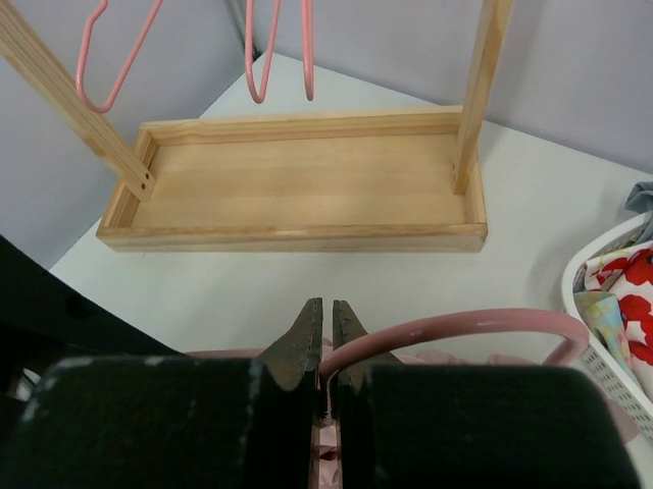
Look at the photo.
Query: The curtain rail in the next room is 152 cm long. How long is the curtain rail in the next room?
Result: The curtain rail is 152 cm long.
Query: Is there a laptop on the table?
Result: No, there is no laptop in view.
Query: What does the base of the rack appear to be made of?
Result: It appears to be made of pale wood.
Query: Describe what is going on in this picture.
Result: A dark two-fingered gripper holds a curved pink piece above a white table. Behind it stands a rack with a shallow base and two posts, with more pink loops hanging at the top. A white basket of colourful fabric sits at the right edge.
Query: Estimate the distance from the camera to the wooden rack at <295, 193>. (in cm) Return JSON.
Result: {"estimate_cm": 63.4}
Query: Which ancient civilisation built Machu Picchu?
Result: The Inca
